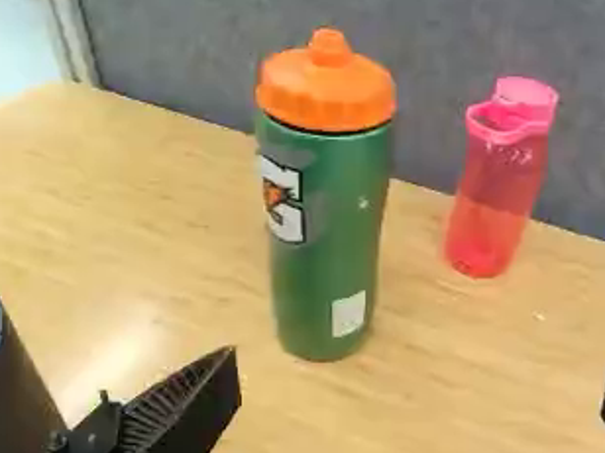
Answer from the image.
Q1. what's the gap in depth from the green bottle @ (329, 212) to the pink bottle @ (499, 181)
Report lengths in centimetres. A rough figure will do.
A1. about 8 cm

Q2. Which of pixel (285, 10) and pixel (136, 244) is the camera farther from?
A2. pixel (285, 10)

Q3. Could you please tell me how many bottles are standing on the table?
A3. There are two bottles standing on the table.

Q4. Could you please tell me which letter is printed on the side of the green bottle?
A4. A white letter G

Q5. Give the depth of pixel (374, 36) relative to the camera. Report lengths in centimetres. A rough figure will do.
A5. about 50 cm

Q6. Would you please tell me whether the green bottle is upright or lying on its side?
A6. Upright

